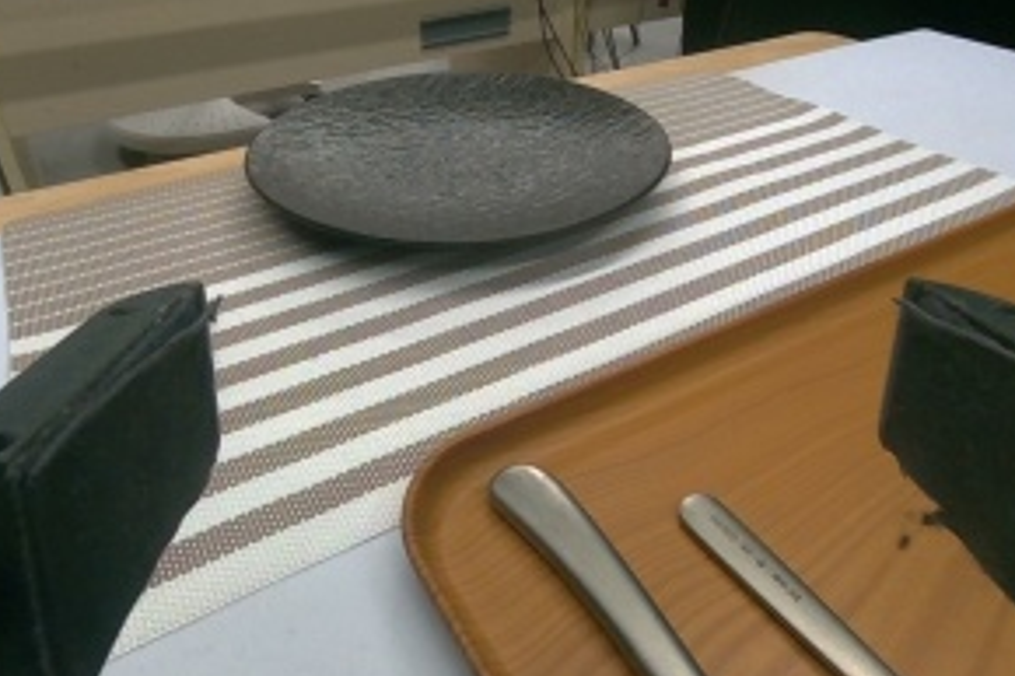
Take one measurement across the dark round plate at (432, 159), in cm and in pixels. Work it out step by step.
Physical size ~ 19.9 cm
Opposite edges: (246, 159), (666, 159)
Apparent size = 666 - 246 = 420 px
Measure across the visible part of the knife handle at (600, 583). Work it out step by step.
Physical size ~ 1.3 cm
Opposite edges: (581, 600), (623, 564)
Apparent size = sqrt((623 - 581)**2 + (600 - 564)**2) = 55 px
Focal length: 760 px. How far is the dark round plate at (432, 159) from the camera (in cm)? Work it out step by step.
Distance = focal length * physical size / apparent size = 760 * 19.9 / 420 = 36.0 cm
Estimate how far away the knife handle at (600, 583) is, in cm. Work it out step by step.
Distance = focal length * physical size / apparent size = 760 * 1.3 / 55 = 18.0 cm
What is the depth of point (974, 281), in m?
0.296
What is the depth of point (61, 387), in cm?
6.8
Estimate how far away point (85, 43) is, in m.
1.261
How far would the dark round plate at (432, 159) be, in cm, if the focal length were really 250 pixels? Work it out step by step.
Distance = focal length * physical size / apparent size = 250 * 19.9 / 420 = 11.8 cm
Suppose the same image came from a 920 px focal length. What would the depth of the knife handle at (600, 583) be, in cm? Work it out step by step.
Distance = focal length * physical size / apparent size = 920 * 1.3 / 55 = 21.7 cm
